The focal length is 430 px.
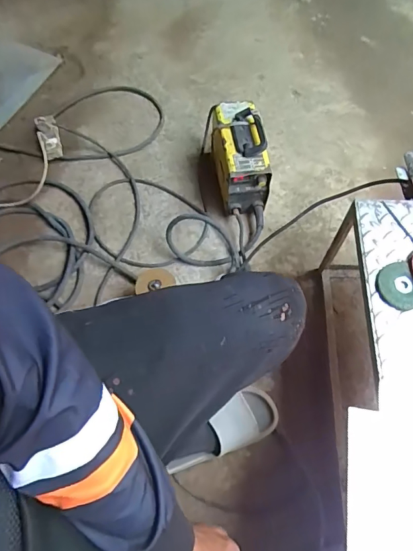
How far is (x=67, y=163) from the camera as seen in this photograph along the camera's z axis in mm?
1146

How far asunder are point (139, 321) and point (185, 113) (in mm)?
946

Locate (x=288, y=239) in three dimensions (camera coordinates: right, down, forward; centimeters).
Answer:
(21.6, -9.4, 109.1)

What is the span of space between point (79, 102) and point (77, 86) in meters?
0.055

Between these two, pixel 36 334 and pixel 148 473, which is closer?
pixel 36 334

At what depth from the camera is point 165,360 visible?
0.434m

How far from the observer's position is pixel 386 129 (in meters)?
1.254

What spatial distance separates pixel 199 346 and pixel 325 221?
79.8cm

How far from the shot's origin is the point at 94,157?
117.1 centimetres

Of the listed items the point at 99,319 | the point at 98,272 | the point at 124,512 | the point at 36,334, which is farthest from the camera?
the point at 98,272

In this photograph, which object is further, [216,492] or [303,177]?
[303,177]

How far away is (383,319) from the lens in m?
0.671

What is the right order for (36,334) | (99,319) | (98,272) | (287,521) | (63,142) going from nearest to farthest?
(36,334), (99,319), (287,521), (98,272), (63,142)

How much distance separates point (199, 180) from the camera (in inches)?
45.94

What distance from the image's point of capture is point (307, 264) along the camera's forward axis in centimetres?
107.0

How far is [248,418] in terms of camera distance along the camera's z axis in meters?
0.849

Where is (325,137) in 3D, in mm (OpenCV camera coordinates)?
(363, -418, 1256)

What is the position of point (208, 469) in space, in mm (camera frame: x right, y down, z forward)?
(7, 388, 854)

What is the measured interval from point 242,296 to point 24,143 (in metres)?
0.960

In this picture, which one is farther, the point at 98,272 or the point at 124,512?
the point at 98,272

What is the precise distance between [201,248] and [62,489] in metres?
0.770

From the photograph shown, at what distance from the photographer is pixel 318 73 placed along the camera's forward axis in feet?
4.182

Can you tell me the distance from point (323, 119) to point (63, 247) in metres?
0.843
